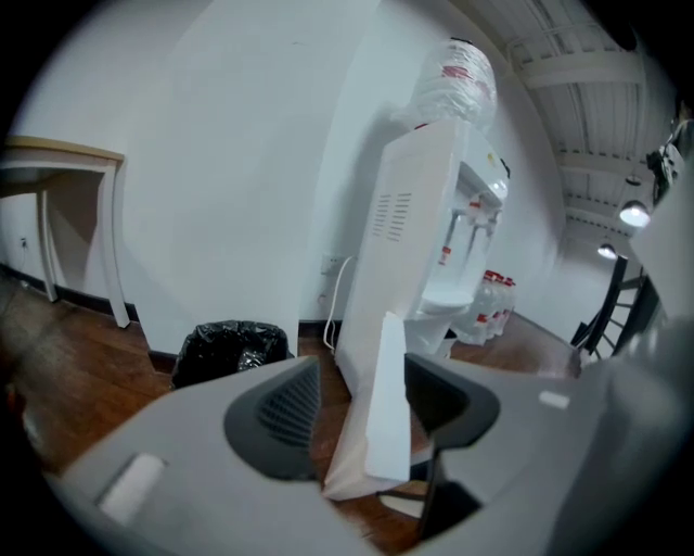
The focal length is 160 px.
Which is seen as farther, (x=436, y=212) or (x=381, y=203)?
(x=381, y=203)

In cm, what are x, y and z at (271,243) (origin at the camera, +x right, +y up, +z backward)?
(-18.7, 7.3, -34.6)

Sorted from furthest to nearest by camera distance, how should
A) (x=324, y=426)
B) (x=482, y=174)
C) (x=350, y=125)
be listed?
(x=350, y=125) > (x=324, y=426) > (x=482, y=174)

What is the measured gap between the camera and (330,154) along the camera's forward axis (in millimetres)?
495

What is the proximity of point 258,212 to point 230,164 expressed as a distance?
124 millimetres

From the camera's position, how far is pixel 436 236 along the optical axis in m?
0.274

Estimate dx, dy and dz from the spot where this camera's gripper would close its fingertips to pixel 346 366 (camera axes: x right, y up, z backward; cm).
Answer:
(-3.2, -27.0, -42.6)

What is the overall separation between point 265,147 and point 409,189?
32.9 cm

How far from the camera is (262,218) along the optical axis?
320mm

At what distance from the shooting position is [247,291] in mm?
359

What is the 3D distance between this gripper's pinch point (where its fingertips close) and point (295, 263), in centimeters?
32.1

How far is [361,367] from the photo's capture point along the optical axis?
1.491 ft

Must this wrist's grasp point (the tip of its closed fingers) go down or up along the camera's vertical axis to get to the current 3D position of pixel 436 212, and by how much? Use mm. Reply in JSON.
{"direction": "up", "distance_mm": 170}

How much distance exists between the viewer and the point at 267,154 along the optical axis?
275mm

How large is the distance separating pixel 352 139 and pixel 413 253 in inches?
19.77

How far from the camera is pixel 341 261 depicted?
0.662m

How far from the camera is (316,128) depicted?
0.937 ft

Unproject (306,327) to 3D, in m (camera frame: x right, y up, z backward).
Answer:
(-0.213, -0.235, -0.705)

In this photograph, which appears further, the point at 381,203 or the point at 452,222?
the point at 381,203

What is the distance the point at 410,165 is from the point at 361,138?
1.072 ft

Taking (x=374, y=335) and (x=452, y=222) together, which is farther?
(x=374, y=335)

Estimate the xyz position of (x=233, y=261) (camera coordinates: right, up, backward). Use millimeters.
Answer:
(-275, 34, -325)

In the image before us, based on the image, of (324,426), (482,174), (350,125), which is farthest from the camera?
(350,125)

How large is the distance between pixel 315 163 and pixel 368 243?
0.255 meters

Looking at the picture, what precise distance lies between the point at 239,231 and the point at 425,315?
0.451m

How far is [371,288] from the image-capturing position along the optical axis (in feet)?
1.446

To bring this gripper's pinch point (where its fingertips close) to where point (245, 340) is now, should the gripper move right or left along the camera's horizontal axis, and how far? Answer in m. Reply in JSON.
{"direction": "left", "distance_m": 0.254}
